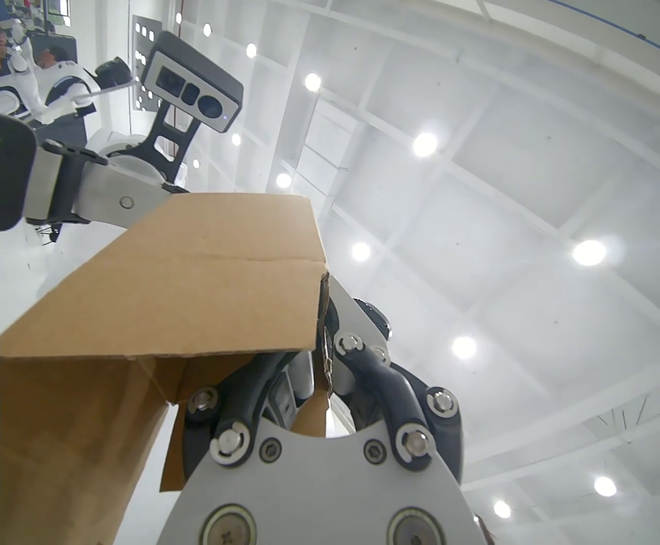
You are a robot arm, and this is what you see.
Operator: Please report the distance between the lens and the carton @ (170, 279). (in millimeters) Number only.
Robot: 82
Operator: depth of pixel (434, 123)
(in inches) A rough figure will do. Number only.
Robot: 253
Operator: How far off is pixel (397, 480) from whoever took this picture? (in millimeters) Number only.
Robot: 58
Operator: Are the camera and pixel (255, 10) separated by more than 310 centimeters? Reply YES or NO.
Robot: YES
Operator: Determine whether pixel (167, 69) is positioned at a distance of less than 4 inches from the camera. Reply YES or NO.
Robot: NO
